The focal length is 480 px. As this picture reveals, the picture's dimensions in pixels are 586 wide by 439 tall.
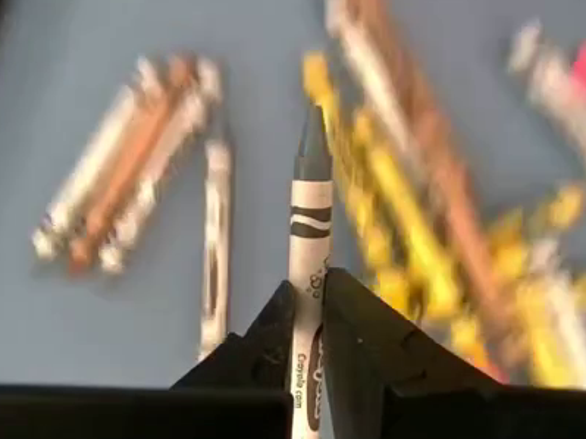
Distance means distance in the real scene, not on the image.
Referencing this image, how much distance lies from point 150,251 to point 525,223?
0.412ft

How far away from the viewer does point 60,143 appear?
0.548ft

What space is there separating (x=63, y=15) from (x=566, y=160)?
0.590ft

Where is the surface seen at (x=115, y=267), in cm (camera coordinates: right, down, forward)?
(-6.3, 1.7, 16.4)

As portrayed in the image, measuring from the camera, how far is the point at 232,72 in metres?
0.16

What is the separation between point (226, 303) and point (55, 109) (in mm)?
95

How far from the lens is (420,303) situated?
0.16m

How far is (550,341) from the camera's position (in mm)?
155

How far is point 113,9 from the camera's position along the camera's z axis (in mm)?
163

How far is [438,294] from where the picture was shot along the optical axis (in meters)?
0.15

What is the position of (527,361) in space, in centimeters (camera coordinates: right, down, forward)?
(7.4, 4.5, 16.0)

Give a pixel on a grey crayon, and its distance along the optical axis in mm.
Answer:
(309, 262), 100 mm

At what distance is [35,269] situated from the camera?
170 millimetres

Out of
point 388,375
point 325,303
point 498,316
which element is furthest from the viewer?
point 498,316

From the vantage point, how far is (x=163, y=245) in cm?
16.8

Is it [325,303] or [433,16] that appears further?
[433,16]

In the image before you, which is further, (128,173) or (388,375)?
(128,173)

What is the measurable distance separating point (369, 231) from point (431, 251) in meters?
0.02
